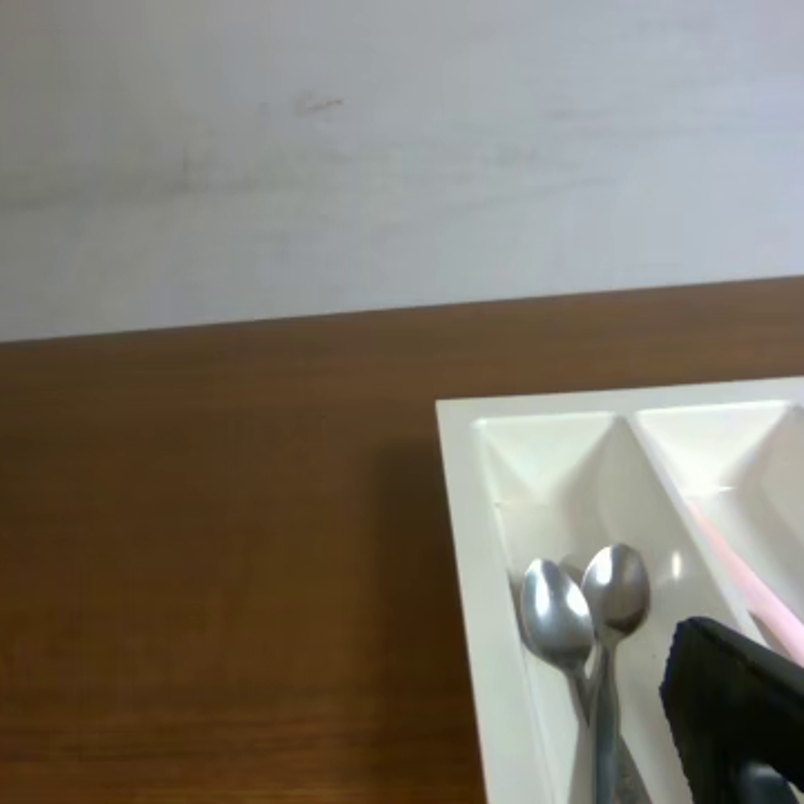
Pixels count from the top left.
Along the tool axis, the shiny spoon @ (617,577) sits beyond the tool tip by 16.5 centimeters.
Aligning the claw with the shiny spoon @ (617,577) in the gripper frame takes 11.9 centimeters to the right and 12.2 centimeters down.
